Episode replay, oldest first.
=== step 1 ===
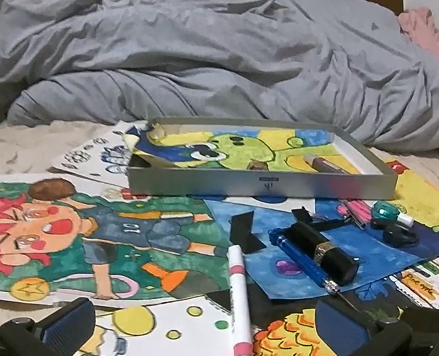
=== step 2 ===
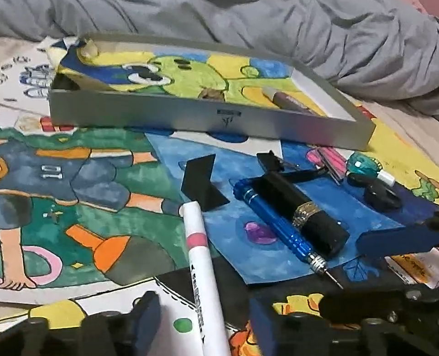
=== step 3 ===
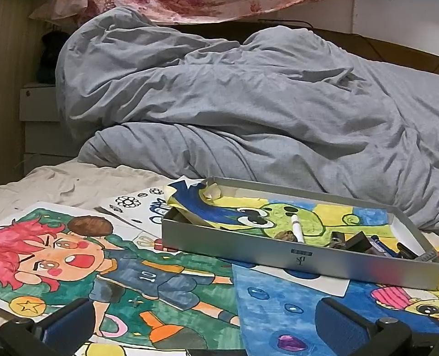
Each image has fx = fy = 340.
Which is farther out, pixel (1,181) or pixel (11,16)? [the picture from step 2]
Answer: Pixel (11,16).
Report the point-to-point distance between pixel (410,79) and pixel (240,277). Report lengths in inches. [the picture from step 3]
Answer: 34.2 inches.
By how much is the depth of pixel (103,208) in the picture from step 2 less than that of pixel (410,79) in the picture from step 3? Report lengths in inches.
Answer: 26.2 inches.
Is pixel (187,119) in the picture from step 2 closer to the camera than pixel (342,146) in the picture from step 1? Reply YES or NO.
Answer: YES.
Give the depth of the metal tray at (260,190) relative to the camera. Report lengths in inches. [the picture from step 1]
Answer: 16.1 inches.
